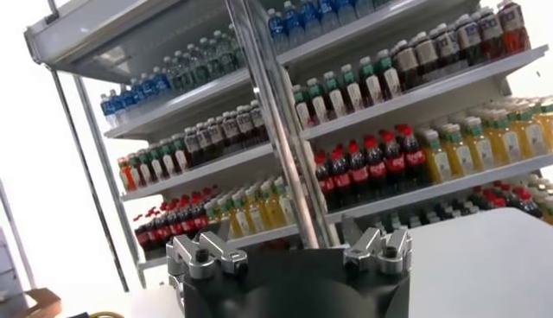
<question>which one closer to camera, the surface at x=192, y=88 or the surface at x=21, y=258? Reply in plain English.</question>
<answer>Of the surface at x=192, y=88 and the surface at x=21, y=258, nearest the camera position is the surface at x=192, y=88.</answer>
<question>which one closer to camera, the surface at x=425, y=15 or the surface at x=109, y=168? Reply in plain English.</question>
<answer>Of the surface at x=425, y=15 and the surface at x=109, y=168, nearest the camera position is the surface at x=425, y=15.</answer>
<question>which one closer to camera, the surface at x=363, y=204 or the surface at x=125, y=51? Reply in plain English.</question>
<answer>Of the surface at x=363, y=204 and the surface at x=125, y=51, nearest the camera position is the surface at x=363, y=204.</answer>
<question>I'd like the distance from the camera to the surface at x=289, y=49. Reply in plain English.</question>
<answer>The surface at x=289, y=49 lies at roughly 1.21 m from the camera.</answer>
